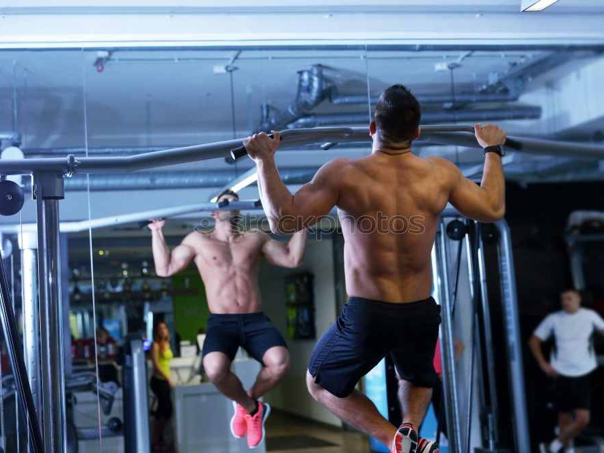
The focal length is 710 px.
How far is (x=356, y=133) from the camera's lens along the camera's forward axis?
294 centimetres

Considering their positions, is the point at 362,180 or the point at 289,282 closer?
the point at 362,180

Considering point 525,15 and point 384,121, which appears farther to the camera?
point 525,15

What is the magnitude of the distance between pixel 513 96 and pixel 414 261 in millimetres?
2446

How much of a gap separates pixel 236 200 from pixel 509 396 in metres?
2.26

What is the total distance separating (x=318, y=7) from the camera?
4191mm

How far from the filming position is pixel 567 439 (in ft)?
15.6

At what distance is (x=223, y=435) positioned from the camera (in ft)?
12.1

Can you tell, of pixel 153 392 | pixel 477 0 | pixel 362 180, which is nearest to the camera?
pixel 362 180

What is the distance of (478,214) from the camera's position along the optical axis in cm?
258

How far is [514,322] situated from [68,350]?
2648mm

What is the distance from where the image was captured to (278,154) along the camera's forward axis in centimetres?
395

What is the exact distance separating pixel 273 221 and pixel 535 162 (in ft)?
9.51

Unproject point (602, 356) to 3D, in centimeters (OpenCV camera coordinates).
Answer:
(203, 88, 480)

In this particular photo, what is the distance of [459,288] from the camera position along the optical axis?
451 cm

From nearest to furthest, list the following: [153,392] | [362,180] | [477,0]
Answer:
1. [362,180]
2. [153,392]
3. [477,0]

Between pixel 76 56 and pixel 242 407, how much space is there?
2106mm

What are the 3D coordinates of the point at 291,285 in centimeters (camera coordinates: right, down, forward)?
(-6, 31, 369)

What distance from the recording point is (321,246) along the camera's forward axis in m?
3.76

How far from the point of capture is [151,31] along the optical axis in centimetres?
402

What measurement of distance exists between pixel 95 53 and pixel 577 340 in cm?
353

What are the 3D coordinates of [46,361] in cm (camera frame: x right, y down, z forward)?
(-91, 48, 256)
